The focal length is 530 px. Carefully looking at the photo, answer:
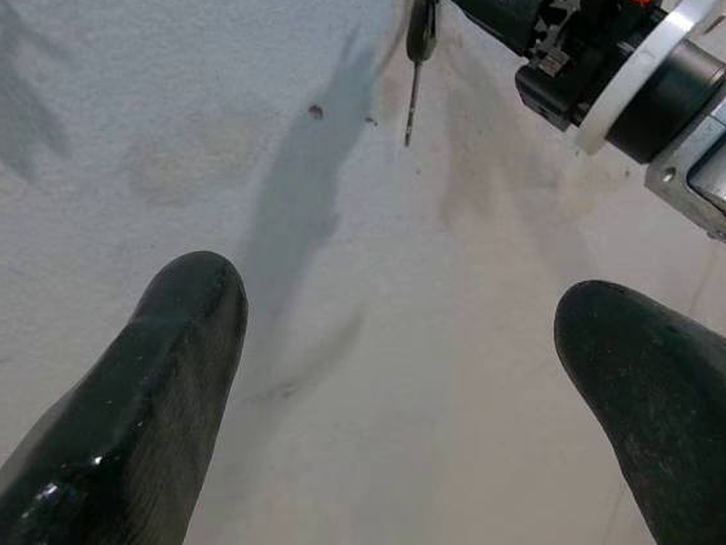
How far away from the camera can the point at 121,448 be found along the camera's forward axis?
57 millimetres

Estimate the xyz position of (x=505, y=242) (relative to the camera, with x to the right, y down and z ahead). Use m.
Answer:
(0.108, -0.022, 0.394)

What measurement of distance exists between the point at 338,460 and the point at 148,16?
0.328 meters

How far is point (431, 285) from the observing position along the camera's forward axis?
382 millimetres

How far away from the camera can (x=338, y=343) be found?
36.8 centimetres

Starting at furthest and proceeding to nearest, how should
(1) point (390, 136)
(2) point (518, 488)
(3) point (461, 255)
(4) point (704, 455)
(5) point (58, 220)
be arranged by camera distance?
1. (2) point (518, 488)
2. (3) point (461, 255)
3. (1) point (390, 136)
4. (5) point (58, 220)
5. (4) point (704, 455)

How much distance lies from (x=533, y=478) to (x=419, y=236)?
0.343 meters

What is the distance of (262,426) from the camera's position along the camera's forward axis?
36.8 cm

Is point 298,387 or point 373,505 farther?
point 373,505

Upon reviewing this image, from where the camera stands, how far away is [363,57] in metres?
0.293

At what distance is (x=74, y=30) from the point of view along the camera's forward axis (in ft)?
0.763

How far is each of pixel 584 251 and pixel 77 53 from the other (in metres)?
0.381

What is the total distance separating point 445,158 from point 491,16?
0.127 metres

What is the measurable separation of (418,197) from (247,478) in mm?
236

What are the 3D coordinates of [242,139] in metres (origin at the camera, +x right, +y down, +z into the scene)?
(-0.065, -0.072, 0.284)

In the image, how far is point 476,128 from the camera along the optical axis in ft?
1.121

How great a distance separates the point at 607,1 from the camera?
7.43 inches

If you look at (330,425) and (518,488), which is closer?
(330,425)

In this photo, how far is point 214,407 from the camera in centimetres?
8.5

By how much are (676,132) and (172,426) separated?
0.203 meters

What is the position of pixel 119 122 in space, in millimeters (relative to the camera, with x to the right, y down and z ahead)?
(-117, -73, 255)

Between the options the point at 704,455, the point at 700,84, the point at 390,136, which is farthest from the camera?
the point at 390,136

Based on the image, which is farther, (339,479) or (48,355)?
(339,479)
